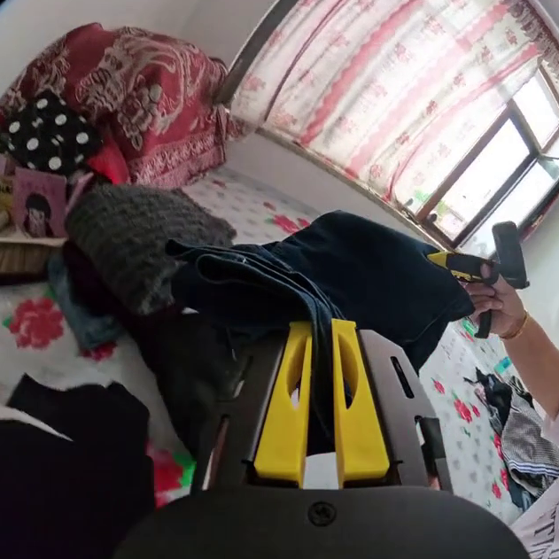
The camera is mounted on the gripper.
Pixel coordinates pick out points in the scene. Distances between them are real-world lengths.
1. Between the point at (397, 461) and the point at (230, 448), how far is it?
0.05 m
2. Please tell me the depth of the point at (230, 448) as seen from the camera.
0.06 m
3. Which is nearer in depth, the point at (530, 260) or the point at (114, 409)?
The point at (114, 409)
4. Camera-to-point at (485, 190) range?
2.00 m
5. Estimate depth: the point at (242, 136).
1.61 m
6. Depth estimate for the point at (513, 151), please.
1.69 m
7. Distance of the point at (397, 461) from the lens?
0.05 m
